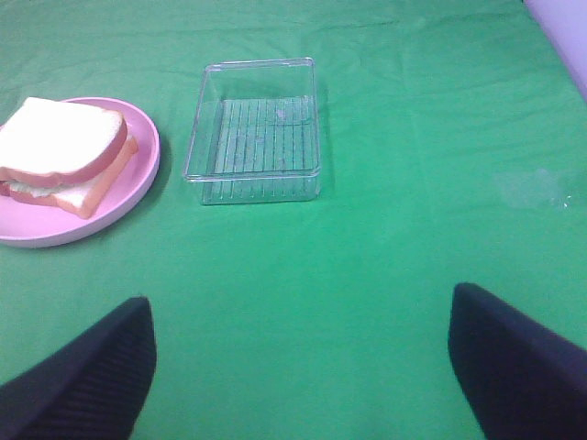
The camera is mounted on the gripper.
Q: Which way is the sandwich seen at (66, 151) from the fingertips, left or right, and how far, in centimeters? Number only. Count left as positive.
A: 21.8
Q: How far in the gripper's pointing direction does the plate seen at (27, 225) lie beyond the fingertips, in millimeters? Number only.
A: 308
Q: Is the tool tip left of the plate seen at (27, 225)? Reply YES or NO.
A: NO
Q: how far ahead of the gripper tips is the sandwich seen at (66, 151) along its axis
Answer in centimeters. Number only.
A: 35.0
